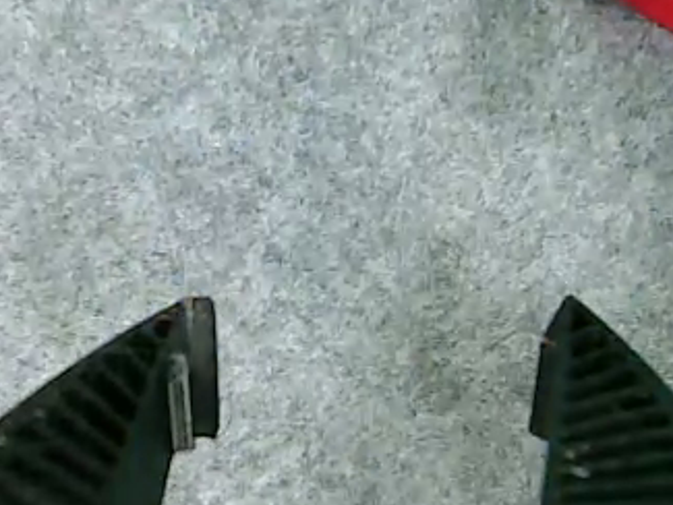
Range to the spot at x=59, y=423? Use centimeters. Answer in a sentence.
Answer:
The distance between the lens and the spot at x=59, y=423 is 10.5 cm.
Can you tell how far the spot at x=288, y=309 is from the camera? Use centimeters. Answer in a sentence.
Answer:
In camera coordinates, the spot at x=288, y=309 has a depth of 19.5 cm.
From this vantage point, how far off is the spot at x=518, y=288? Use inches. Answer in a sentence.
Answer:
From the viewpoint of this photo, the spot at x=518, y=288 is 7.8 in away.
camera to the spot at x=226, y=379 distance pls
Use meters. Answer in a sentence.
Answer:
The z-distance from the camera to the spot at x=226, y=379 is 0.198 m.
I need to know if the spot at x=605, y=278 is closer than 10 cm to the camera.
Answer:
No
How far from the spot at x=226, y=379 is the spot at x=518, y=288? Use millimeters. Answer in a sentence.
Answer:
distance from the spot at x=518, y=288 to the spot at x=226, y=379 is roughly 63 mm
